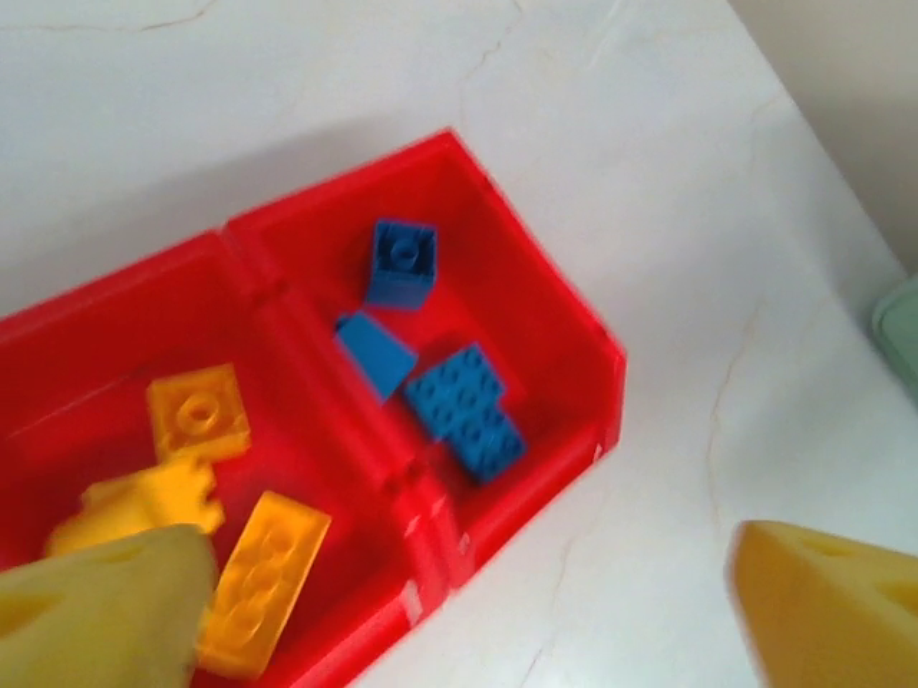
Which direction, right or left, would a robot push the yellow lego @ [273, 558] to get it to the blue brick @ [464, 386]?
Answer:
right
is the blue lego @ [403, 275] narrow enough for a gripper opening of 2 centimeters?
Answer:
no
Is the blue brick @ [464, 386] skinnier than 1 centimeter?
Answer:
no
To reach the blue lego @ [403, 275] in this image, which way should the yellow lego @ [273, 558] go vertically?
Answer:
up
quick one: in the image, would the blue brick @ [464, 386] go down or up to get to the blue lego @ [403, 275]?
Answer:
up
